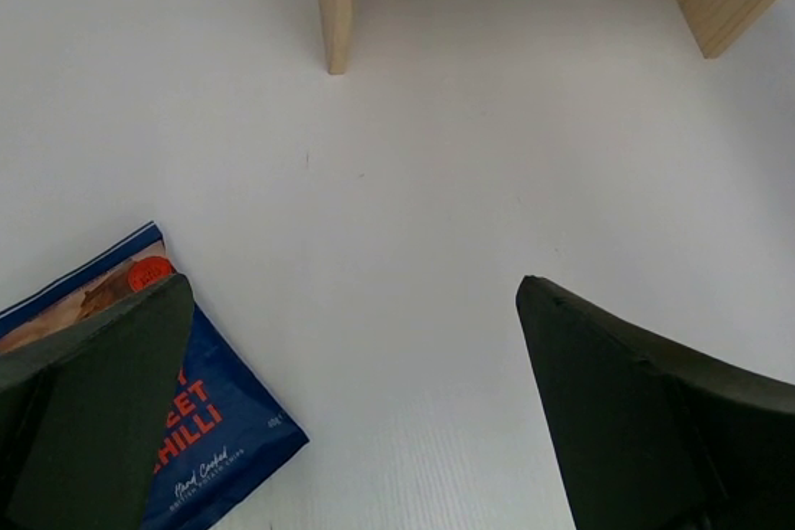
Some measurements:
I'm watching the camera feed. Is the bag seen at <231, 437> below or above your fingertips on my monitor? Below.
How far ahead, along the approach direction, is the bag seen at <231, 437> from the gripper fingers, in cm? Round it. 4
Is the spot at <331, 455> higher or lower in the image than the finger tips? Lower.
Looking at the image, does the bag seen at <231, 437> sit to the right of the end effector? Nope.
